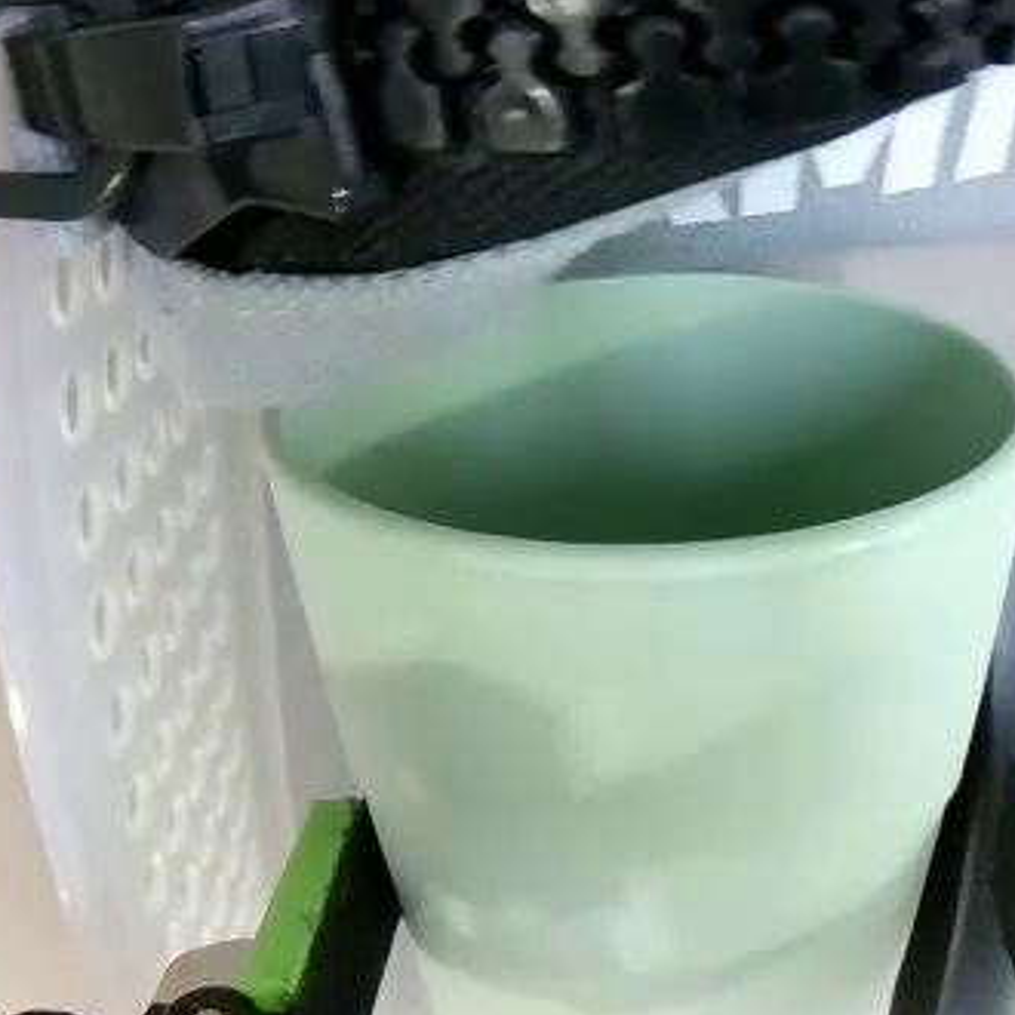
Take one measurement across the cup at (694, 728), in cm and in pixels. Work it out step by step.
Real size ≈ 6.4 cm
Endpoints: (350, 759), (975, 703)
Size in pixels = √((975 − 350)² + (759 − 703)²) = 628 px
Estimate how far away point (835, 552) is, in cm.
8.5
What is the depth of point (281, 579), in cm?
18.3
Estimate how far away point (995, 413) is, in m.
0.108
